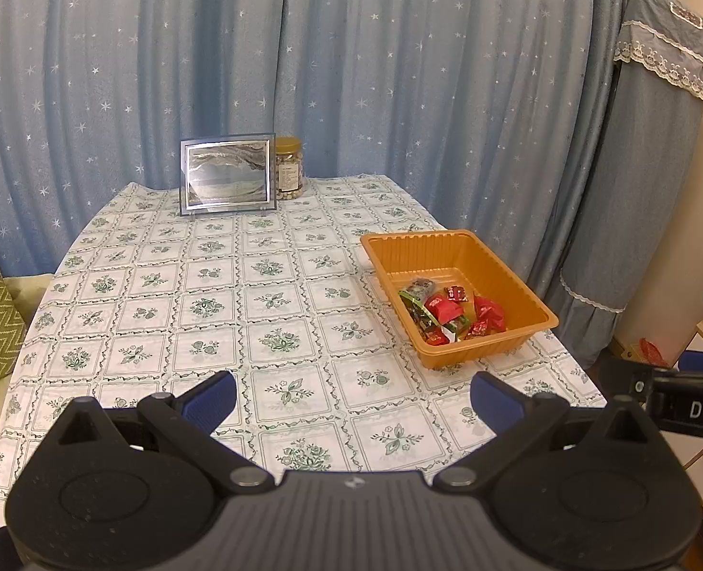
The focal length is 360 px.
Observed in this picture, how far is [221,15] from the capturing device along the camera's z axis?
0.69 m

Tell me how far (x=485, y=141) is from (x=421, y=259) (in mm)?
678

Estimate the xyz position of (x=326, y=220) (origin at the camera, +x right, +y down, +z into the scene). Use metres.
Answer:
(-0.053, -0.138, 0.748)

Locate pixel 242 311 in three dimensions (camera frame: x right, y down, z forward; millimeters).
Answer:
(-158, 38, 501)

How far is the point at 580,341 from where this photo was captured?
1.35 metres

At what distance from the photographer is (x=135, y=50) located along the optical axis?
64.2cm

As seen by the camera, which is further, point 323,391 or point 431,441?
point 323,391

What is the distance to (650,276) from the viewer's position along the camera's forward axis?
48.41 inches

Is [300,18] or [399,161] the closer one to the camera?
[300,18]

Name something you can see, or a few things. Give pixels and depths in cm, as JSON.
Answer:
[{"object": "table", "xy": [277, 291], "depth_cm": 54.6}]

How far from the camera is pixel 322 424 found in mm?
362

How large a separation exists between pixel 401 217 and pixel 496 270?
30.7cm

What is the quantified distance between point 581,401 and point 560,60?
1.26m

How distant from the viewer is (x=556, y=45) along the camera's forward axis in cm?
95.2

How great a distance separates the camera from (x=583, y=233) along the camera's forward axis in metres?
1.22

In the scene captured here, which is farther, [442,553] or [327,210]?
[327,210]

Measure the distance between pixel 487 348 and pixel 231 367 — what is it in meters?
0.32

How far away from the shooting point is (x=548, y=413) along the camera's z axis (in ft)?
0.26
